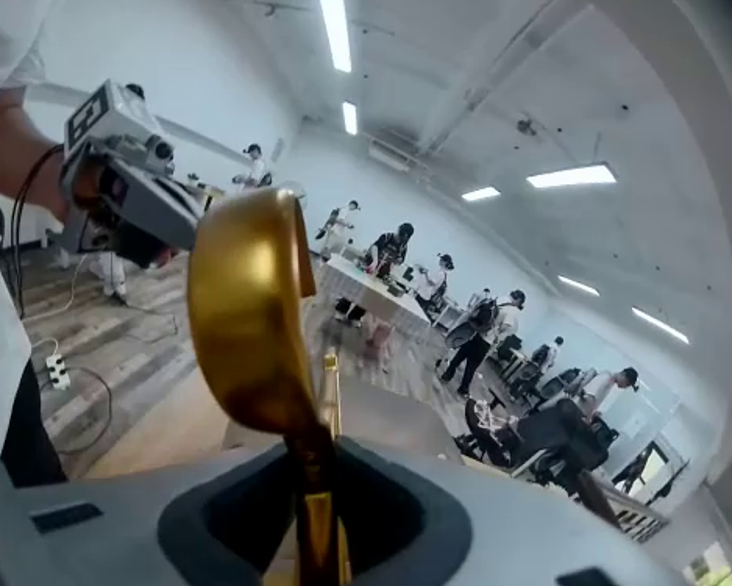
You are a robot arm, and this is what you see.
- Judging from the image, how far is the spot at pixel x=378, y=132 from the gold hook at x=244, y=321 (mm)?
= 5547
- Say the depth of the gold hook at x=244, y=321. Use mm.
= 73
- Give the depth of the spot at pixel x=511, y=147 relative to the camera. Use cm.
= 322.4
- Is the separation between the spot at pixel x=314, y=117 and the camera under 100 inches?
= No
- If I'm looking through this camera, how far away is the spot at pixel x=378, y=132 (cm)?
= 451.1
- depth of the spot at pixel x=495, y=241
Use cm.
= 527.5
